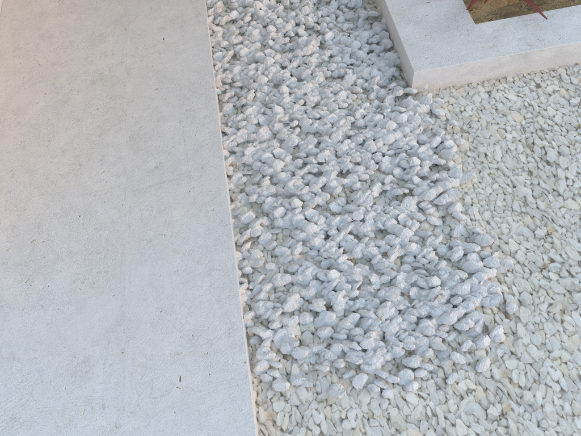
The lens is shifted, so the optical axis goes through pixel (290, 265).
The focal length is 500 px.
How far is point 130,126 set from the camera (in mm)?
2147

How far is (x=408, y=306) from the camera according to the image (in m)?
1.67

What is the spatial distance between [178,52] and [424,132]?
120 centimetres

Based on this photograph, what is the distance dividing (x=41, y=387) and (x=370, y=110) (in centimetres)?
162

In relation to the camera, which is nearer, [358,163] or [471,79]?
[358,163]

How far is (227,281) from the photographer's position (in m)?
1.74

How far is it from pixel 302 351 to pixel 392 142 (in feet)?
3.07

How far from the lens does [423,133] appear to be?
2.05 meters

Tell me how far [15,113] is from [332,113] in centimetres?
142

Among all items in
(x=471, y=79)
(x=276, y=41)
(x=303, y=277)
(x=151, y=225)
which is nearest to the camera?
(x=303, y=277)

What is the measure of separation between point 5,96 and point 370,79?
65.7 inches

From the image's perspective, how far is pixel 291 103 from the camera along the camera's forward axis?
216 cm

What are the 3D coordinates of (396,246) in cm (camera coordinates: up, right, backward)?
(7, 38, -177)

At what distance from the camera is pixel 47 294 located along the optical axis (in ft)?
5.85

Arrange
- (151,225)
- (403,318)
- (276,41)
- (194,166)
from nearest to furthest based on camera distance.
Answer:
(403,318), (151,225), (194,166), (276,41)

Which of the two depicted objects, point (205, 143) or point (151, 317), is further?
point (205, 143)

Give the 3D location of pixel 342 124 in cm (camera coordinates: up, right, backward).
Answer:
(58, 22, -208)

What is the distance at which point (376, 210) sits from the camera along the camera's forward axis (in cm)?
186

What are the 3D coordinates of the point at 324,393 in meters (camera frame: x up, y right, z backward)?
(-0.40, 0.11, -1.58)

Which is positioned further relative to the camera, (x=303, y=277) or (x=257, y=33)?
(x=257, y=33)

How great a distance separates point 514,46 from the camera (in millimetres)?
2082

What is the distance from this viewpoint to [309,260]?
5.95 feet

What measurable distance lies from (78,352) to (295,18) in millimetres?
1813
